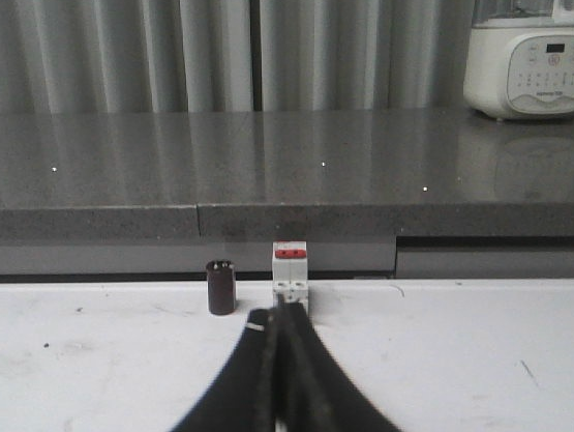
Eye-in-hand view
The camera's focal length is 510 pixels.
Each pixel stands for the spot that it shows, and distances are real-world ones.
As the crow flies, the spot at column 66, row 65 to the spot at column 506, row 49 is 92 centimetres.
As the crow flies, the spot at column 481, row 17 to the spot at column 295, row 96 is 41 centimetres.
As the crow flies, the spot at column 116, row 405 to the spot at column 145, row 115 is 80 centimetres.
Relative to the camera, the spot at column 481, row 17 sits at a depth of 100 centimetres.
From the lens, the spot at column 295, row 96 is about 118 centimetres away.
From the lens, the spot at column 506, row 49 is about 89 centimetres away.
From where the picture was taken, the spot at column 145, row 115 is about 110 centimetres away.
